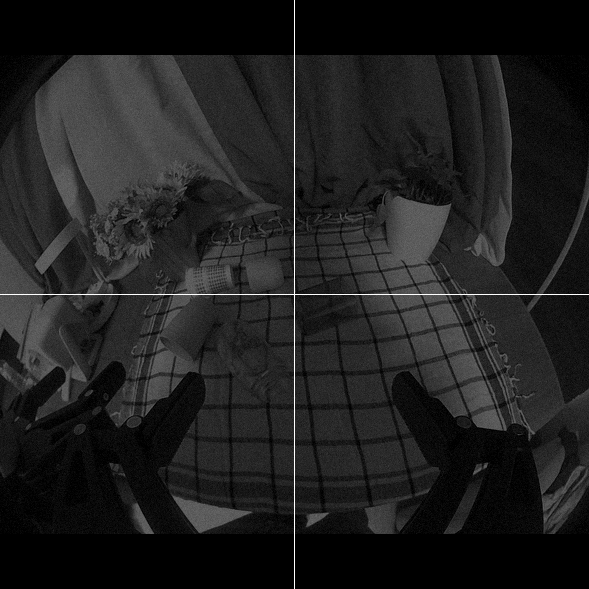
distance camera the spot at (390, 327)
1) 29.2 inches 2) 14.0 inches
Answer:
2
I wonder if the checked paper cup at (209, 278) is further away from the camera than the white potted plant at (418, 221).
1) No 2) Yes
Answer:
2
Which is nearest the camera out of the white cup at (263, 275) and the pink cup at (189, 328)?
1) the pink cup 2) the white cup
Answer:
1
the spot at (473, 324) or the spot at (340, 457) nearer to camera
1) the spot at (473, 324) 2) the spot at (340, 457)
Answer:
2
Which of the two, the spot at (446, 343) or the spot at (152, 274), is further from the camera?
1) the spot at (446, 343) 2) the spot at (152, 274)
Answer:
2
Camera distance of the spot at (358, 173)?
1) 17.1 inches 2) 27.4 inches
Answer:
1
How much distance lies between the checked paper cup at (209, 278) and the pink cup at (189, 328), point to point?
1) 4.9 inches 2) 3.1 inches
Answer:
1
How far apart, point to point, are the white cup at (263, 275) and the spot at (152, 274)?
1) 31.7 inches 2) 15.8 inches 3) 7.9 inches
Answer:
2
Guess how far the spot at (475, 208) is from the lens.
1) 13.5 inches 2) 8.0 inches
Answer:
1
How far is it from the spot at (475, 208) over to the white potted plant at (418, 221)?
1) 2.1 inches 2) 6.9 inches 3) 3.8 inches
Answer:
2
